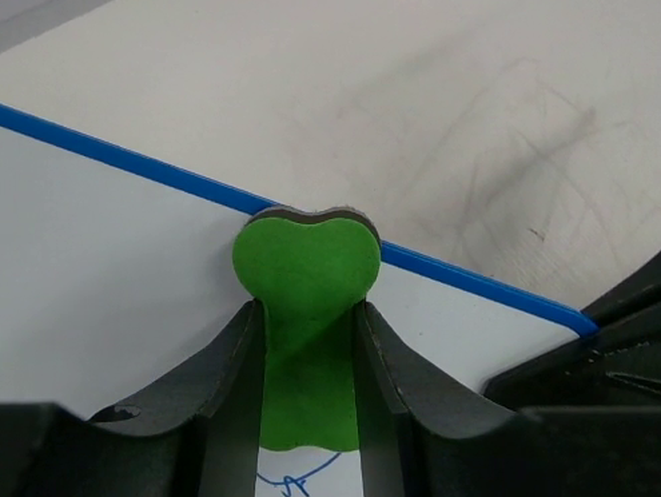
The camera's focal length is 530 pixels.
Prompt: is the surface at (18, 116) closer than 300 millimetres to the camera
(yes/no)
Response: Yes.

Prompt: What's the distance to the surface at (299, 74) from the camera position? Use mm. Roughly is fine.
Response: 346 millimetres.

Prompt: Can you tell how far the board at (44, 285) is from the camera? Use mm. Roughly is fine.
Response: 152 millimetres.

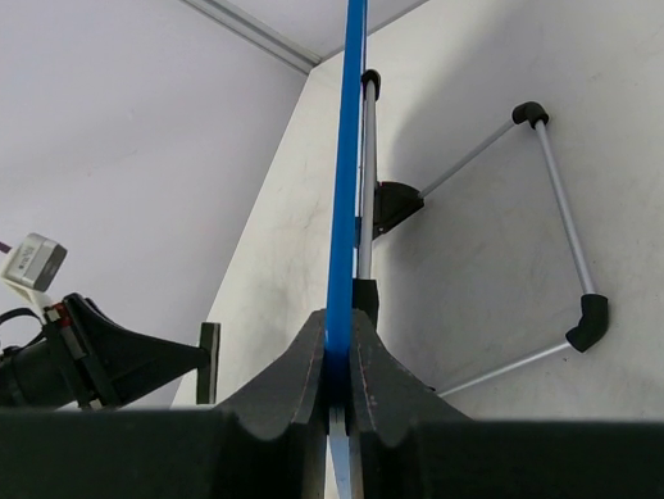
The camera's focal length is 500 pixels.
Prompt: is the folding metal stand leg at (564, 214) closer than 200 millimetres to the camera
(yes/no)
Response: No.

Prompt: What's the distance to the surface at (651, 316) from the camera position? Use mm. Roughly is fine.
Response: 194 millimetres.

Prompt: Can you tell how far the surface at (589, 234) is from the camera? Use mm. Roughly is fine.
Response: 235 millimetres.

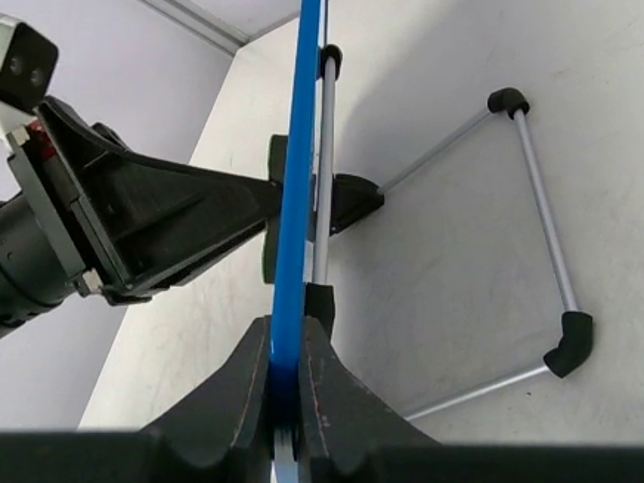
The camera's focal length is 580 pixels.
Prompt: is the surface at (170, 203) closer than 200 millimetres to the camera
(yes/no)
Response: No.

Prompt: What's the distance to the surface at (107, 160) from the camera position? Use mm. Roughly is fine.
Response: 261 millimetres.

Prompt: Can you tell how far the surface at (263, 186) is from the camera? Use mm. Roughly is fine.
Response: 268 millimetres.

